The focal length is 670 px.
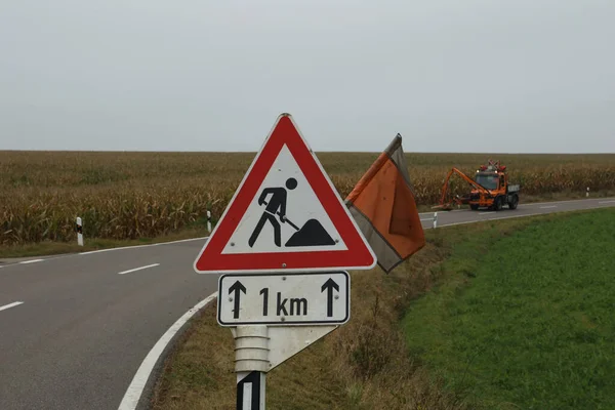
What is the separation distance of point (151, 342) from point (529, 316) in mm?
7878

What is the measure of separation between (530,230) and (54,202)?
57.0ft

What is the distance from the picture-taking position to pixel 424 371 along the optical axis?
31.5ft

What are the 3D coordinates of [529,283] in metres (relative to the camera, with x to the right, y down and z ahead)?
(5.18, 1.83, 15.63)

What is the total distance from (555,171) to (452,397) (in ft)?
137

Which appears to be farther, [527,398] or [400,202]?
[527,398]

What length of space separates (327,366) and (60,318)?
3.77 metres

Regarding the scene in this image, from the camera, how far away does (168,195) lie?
2467 centimetres

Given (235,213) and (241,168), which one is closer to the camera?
(235,213)

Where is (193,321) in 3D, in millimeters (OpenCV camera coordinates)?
(-1550, 1577, 9078)

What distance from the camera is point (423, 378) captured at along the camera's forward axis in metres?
8.99

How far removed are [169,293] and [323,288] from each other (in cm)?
874

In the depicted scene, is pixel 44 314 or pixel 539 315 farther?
pixel 539 315

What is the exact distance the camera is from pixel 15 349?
24.3ft

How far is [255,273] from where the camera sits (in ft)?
10.5

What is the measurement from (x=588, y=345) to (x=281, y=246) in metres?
9.37

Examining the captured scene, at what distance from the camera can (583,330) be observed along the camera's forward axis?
11.7 metres

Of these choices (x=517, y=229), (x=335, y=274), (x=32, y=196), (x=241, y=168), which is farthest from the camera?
(x=241, y=168)

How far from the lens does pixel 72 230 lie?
64.8ft

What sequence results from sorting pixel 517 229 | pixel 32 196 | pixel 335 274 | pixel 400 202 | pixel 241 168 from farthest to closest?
pixel 241 168 → pixel 517 229 → pixel 32 196 → pixel 400 202 → pixel 335 274

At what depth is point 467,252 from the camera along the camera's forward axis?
20.7 m

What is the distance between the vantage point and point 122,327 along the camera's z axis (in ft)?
28.4

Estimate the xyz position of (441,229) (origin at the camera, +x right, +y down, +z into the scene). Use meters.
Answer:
(4.90, 0.88, 24.53)
